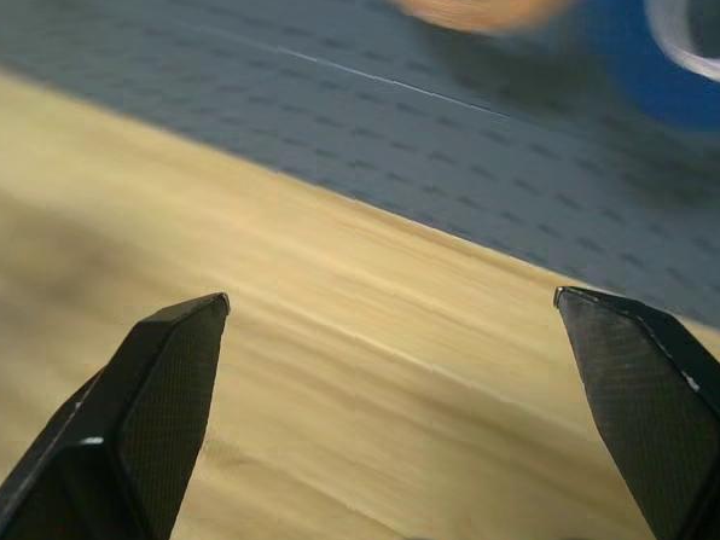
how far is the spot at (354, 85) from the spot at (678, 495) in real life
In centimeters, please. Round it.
26
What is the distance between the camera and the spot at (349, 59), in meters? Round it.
0.27
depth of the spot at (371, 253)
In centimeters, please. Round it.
33
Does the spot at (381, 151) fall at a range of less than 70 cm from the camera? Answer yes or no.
yes
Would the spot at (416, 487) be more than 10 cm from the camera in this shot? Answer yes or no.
yes
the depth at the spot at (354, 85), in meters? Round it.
0.28
